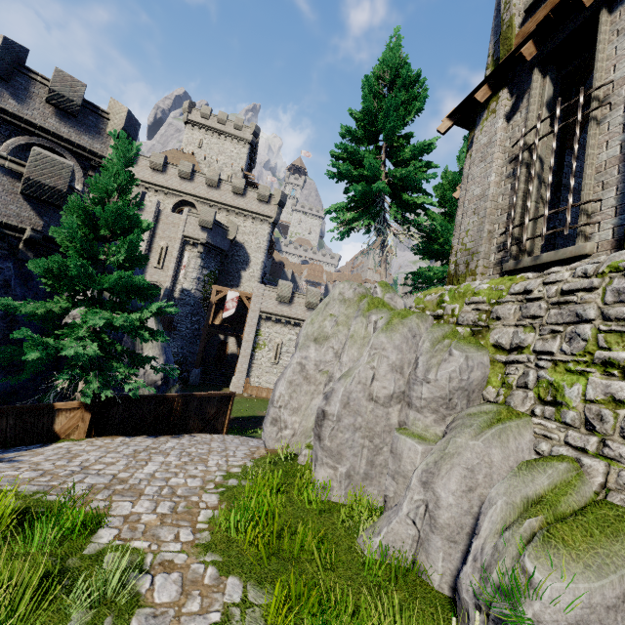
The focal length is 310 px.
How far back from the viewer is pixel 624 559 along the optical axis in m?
3.01

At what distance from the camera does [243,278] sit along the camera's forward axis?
37094mm

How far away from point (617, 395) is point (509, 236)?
4007 mm

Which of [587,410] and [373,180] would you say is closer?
[587,410]

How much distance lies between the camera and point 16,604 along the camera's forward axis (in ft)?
9.27

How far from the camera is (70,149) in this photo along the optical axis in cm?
1705

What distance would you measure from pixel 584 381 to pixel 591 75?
449 inches

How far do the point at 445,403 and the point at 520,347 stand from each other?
167cm

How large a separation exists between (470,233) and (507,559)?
7.07 meters

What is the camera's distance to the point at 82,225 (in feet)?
35.3

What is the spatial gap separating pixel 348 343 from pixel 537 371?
4.95 meters

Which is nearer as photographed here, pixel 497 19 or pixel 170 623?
pixel 170 623

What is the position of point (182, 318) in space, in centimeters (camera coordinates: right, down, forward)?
(-1313, 64, 3148)

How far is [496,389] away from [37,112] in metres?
23.3

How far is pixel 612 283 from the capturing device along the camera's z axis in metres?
4.45

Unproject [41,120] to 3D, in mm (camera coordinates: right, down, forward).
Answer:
(-13929, -9863, 16062)

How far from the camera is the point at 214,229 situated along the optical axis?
32844 mm

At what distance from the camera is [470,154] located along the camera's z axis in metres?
9.24

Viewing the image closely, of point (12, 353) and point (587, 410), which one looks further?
point (12, 353)

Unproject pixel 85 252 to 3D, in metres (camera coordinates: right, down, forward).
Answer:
(-7.61, -2.01, 10.48)

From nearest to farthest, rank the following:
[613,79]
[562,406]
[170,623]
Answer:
1. [170,623]
2. [562,406]
3. [613,79]

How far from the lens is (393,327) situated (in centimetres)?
735

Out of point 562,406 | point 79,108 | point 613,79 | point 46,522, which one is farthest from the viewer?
point 79,108
